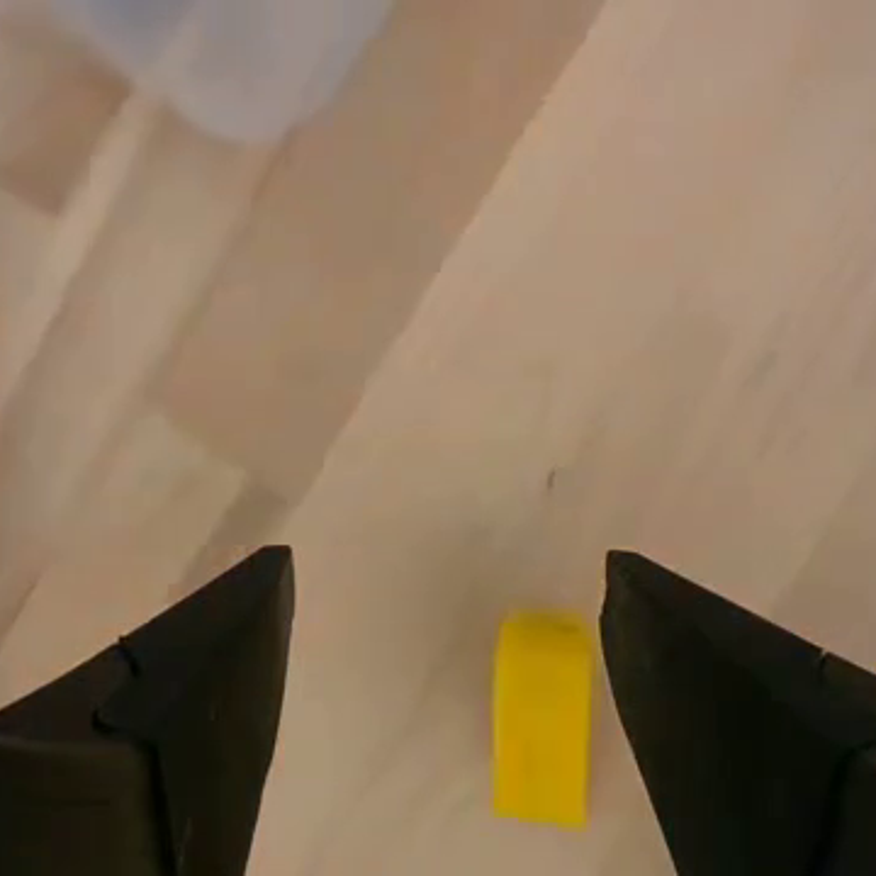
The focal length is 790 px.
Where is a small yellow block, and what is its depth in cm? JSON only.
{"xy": [543, 714], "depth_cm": 15.3}
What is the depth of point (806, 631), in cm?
15.2
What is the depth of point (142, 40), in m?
0.198
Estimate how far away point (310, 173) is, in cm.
18.4
